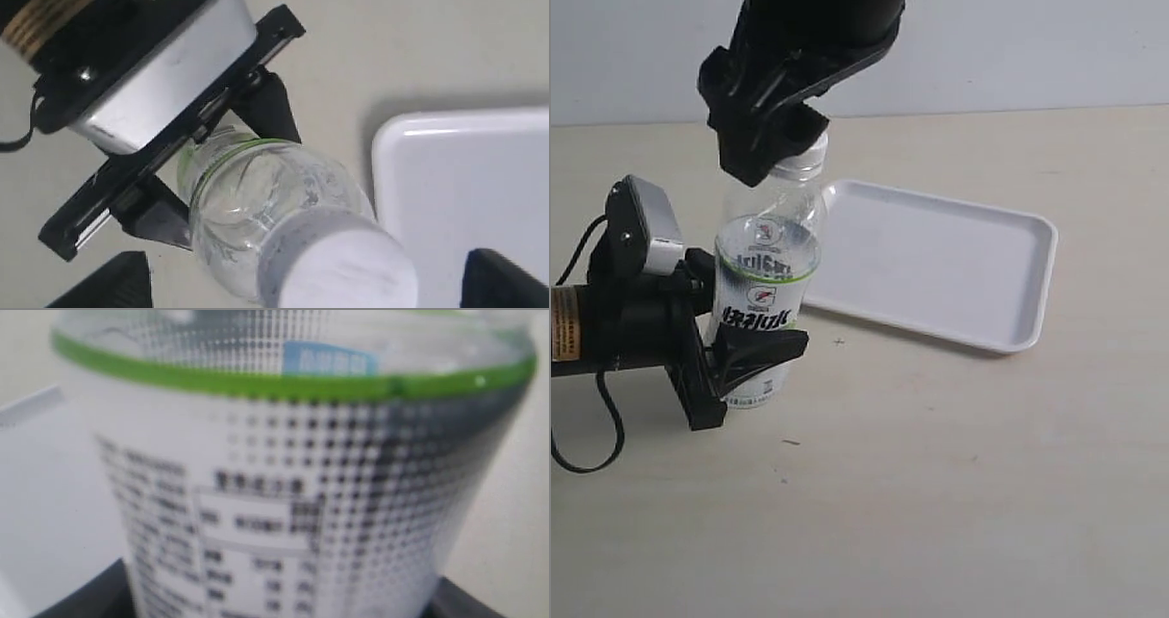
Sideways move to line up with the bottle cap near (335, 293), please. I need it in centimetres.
right 0.7cm
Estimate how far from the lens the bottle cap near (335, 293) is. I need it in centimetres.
12.7cm
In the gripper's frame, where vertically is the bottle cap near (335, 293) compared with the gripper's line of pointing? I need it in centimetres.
down 0.5cm
